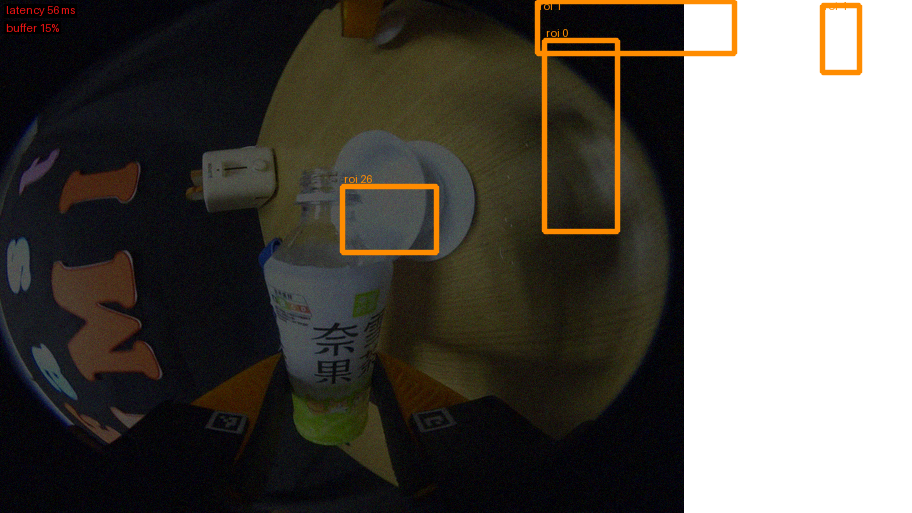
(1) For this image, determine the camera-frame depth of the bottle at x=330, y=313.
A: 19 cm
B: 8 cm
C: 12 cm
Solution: B
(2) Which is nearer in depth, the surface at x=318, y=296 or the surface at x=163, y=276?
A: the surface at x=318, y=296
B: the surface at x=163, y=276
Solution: A
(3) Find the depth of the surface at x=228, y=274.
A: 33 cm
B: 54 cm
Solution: B
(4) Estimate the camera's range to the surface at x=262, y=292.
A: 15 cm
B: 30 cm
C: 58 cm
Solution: C
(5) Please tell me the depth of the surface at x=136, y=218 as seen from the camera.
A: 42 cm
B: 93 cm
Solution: A
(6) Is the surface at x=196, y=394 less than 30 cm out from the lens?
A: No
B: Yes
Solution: A
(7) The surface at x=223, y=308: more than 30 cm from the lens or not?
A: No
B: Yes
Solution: B
